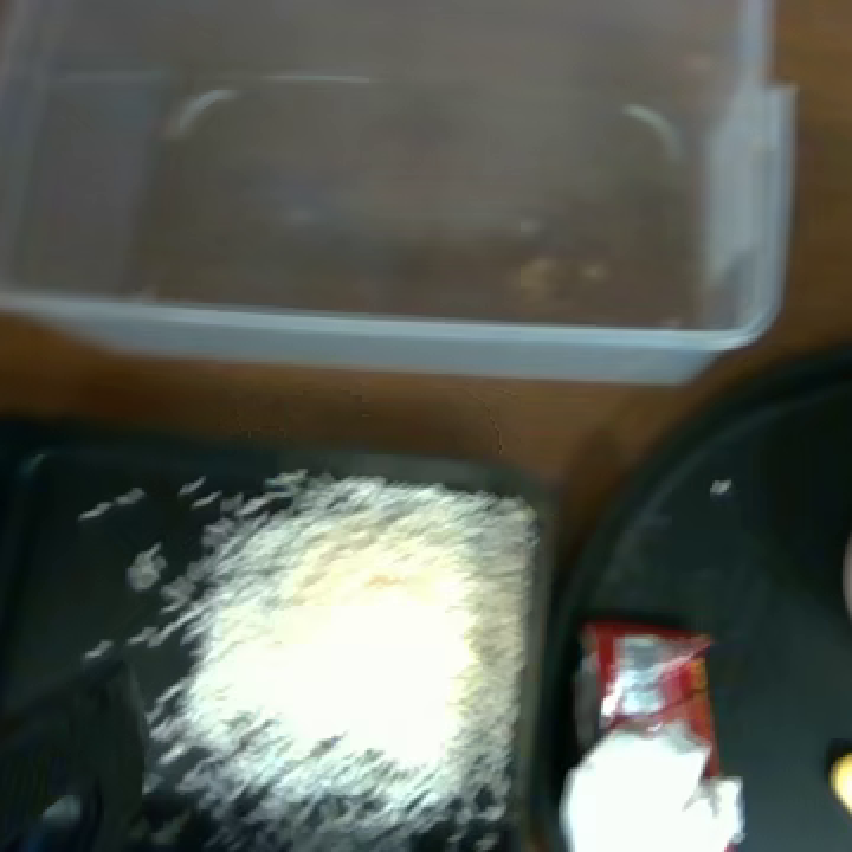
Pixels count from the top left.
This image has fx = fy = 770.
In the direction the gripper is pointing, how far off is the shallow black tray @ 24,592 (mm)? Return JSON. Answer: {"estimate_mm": 218}
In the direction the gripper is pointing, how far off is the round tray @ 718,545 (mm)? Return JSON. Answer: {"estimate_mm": 224}
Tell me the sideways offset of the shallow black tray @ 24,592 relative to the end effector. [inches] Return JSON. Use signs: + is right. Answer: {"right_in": -9.3}
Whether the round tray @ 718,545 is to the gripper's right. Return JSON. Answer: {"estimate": true}
